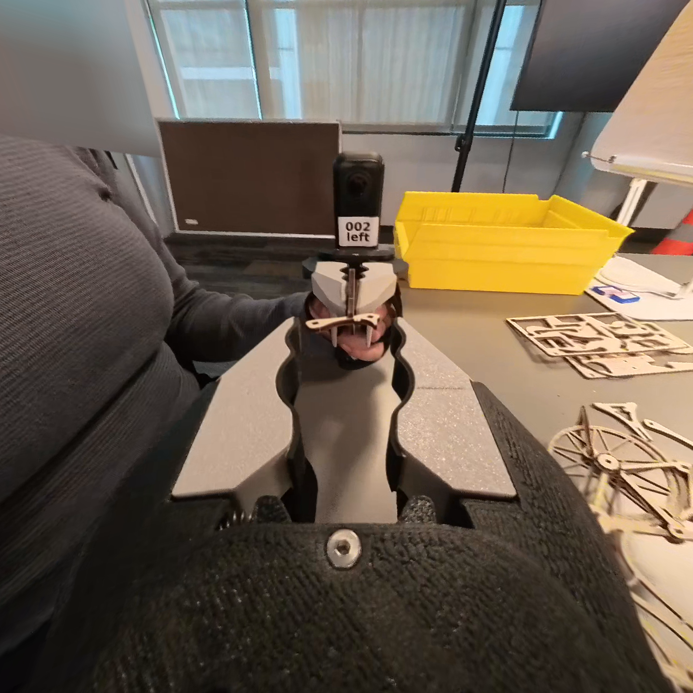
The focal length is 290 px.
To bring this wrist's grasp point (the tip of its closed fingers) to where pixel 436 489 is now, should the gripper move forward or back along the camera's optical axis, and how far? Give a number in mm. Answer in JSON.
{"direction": "back", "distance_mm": 88}

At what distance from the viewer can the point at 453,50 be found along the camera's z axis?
2.031 meters

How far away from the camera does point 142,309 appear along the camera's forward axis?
25.2cm

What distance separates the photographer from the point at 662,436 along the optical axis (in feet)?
0.834

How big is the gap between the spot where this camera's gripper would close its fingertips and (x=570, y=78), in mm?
1476

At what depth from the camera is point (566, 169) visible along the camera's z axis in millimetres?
2269

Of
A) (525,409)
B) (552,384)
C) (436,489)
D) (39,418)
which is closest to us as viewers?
(436,489)

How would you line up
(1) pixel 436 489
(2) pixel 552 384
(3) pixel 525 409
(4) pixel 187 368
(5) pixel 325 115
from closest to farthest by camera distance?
1. (1) pixel 436 489
2. (3) pixel 525 409
3. (2) pixel 552 384
4. (4) pixel 187 368
5. (5) pixel 325 115

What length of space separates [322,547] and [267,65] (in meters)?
3.078

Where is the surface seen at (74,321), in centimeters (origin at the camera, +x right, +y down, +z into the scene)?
(-17.9, -1.6, 19.1)

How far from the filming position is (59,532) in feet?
0.626

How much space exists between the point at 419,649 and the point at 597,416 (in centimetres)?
32.4

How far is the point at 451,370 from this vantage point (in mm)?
98

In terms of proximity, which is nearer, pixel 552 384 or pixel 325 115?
pixel 552 384

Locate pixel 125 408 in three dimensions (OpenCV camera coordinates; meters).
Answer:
(-0.183, 0.051, 0.240)

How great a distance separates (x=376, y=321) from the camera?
154mm

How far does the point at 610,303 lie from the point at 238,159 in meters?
2.784

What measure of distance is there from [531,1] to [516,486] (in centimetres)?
311.1

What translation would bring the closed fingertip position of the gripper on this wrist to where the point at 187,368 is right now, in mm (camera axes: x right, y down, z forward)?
(-210, 43, 233)

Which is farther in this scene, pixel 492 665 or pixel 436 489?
pixel 436 489

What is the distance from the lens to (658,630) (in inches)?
5.90

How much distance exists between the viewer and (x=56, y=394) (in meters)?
0.182

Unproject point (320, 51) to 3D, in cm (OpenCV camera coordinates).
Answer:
(-19.0, -213.8, 210.7)

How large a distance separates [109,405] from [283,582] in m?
0.259

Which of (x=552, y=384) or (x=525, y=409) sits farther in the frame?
(x=552, y=384)

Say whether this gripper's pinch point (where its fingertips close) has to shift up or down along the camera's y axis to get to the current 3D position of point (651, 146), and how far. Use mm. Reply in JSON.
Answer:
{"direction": "up", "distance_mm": 275}

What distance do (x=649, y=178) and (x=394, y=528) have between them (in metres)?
0.625
